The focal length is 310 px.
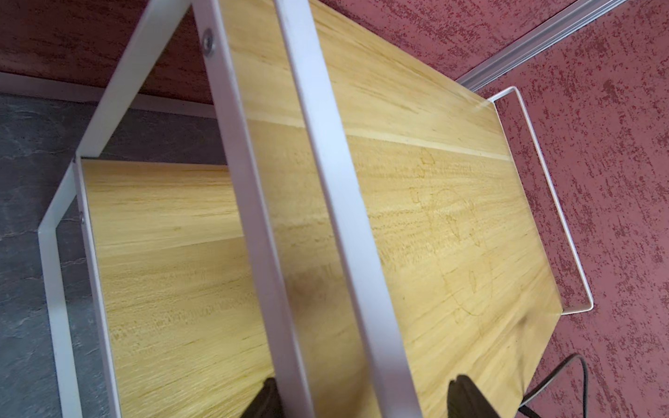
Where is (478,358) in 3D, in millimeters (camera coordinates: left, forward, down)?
(-69, 141, 66)

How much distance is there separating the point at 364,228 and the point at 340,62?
3.46 inches

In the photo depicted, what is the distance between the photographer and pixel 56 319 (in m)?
0.309

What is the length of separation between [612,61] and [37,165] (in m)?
0.818

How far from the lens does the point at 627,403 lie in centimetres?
52.4

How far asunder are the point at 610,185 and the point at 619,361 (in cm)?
30.9

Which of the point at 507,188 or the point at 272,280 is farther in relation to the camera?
the point at 507,188

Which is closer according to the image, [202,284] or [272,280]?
[272,280]

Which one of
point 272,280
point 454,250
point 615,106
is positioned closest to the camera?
point 272,280

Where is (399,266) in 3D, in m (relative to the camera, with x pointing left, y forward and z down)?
(-0.026, 0.122, 0.021)

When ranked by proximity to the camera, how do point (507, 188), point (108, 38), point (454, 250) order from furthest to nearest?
point (108, 38) → point (507, 188) → point (454, 250)

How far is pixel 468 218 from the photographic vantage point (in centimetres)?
18.4

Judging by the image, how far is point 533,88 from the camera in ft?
1.953

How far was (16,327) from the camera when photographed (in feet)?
0.967

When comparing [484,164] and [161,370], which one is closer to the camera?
[161,370]

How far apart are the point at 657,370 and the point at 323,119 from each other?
76.5 cm

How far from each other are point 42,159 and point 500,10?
0.619 metres

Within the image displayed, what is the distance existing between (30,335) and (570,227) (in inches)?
30.46

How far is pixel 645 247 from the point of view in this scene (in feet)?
1.616

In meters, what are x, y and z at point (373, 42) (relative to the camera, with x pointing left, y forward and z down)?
(-0.022, 0.166, -0.083)

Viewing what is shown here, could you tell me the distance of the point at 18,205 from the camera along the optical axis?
12.61 inches

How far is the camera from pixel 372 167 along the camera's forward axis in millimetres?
131

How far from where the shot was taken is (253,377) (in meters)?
0.243
